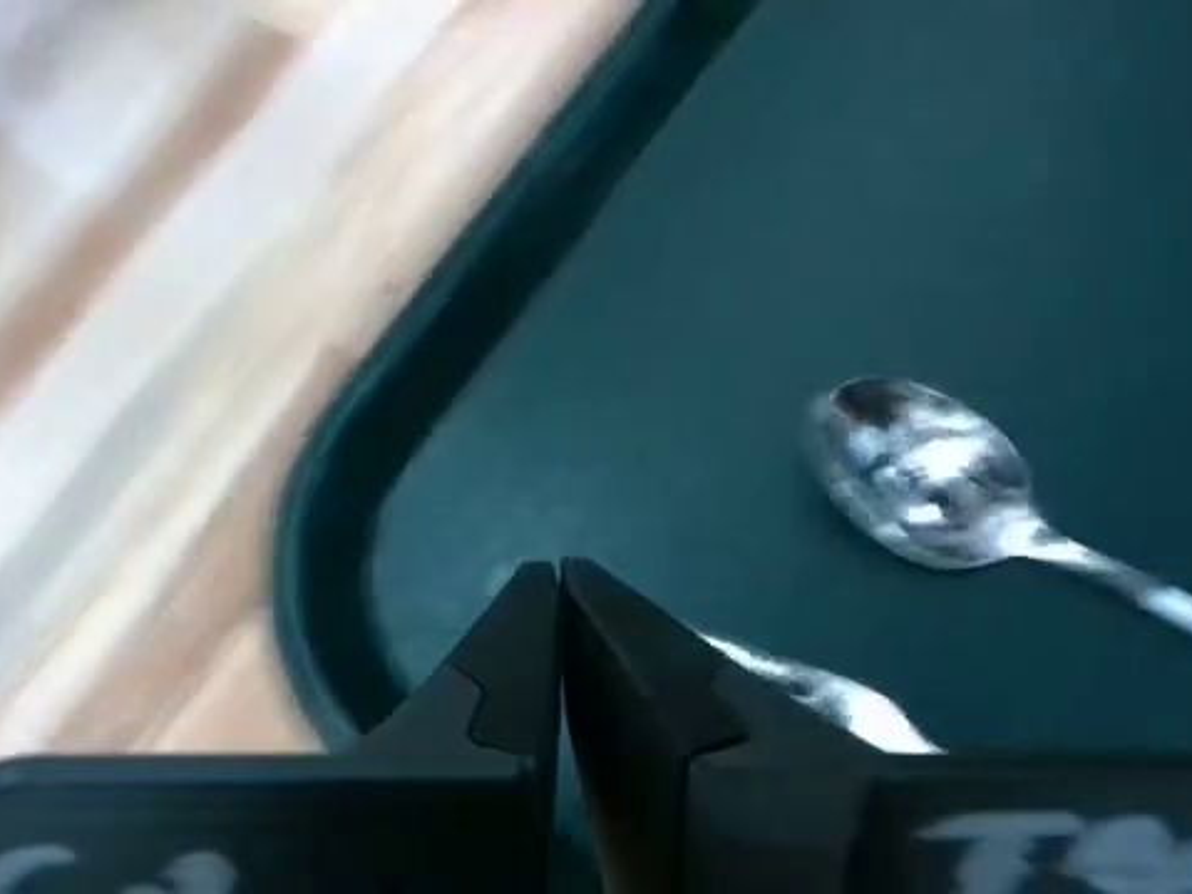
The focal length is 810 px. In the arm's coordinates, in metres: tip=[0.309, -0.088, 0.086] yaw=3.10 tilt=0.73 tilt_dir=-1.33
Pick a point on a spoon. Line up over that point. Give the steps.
Spoon: at (922, 470)
Spot straight below the gripper: (620, 663)
Gap right in the image ≈ 0.071 m
Gap up in the image ≈ 0.039 m
Image right, in the arm's axes = (cos(yaw), sin(yaw)) = (cos(3.10), sin(3.10)) = (-0.999, 0.042)
Image up, in the arm's axes = (-sin(yaw), cos(yaw)) = (-0.042, -0.999)
Move = gap right × image right + gap up × image up = 0.071 × (-0.999, 0.042) + 0.039 × (-0.042, -0.999) = (-0.073, -0.036) m
New position = tip + move = (0.309, -0.088) + (-0.073, -0.036) = (0.236, -0.124) m
Length of the move = √((-0.073)² + (-0.036)²) = 0.081 m
Lined up already (within 0.02 m)? 0.081 ≥ 0.02, so no
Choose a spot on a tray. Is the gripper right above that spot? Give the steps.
Tray: at (937, 197)
Spot straight below the gripper: (620, 663)
Gap right in the image ≈ 0.092 m
Gap up in the image ≈ 0.119 m
Image right, in the arm's axes = (cos(yaw), sin(yaw)) = (cos(3.10), sin(3.10)) = (-0.999, 0.042)
Image up, in the arm's axes = (-sin(yaw), cos(yaw)) = (-0.042, -0.999)
Move = gap right × image right + gap up × image up = 0.092 × (-0.999, 0.042) + 0.119 × (-0.042, -0.999) = (-0.097, -0.115) m
New position = tip + move = (0.309, -0.088) + (-0.097, -0.115) = (0.212, -0.203) m
Length of the move = √((-0.097)² + (-0.115)²) = 0.150 m
Lined up (within 0.02 m)? 0.150 ≥ 0.02, so no
